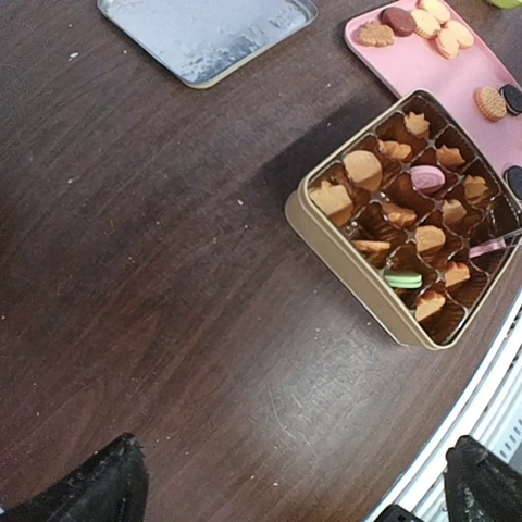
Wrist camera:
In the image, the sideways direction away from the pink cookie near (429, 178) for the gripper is left.
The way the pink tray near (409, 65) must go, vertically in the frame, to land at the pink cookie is down.
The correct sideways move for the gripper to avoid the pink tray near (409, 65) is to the left.
